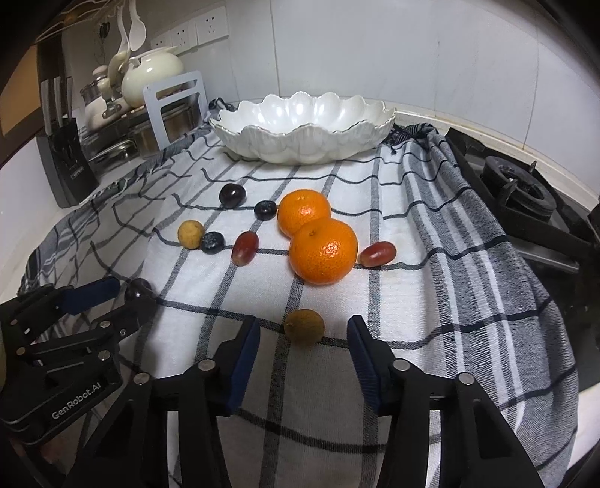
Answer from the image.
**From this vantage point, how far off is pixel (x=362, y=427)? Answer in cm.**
9.7

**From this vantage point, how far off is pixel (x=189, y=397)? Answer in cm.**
5.7

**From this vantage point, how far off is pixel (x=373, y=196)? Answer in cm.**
22.3

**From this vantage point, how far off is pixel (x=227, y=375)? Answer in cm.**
7.0

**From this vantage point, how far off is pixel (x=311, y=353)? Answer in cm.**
13.0

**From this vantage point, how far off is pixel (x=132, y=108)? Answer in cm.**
34.4

